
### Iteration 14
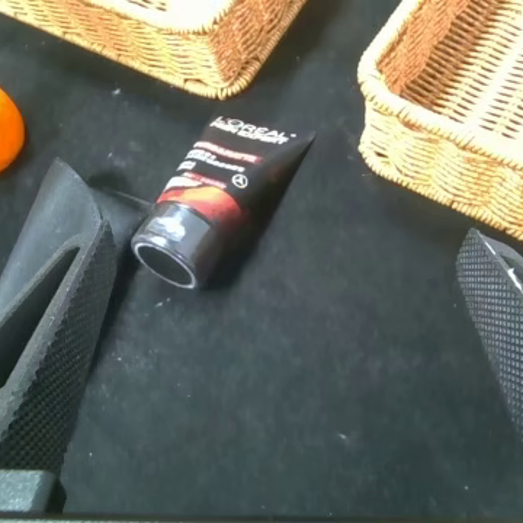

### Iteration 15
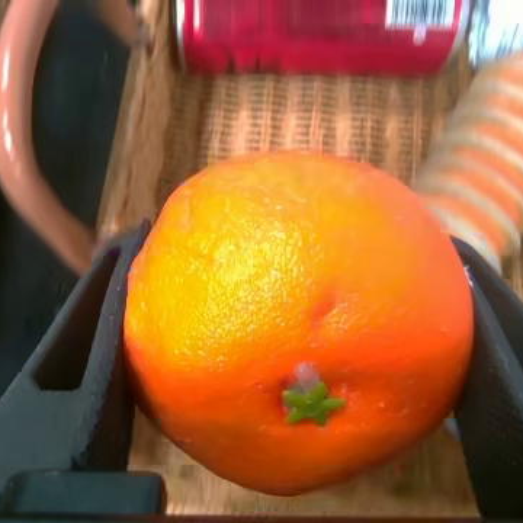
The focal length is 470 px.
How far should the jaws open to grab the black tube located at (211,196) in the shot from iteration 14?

roughly 6.3cm

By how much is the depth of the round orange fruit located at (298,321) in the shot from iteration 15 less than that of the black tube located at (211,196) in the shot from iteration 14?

19.1cm

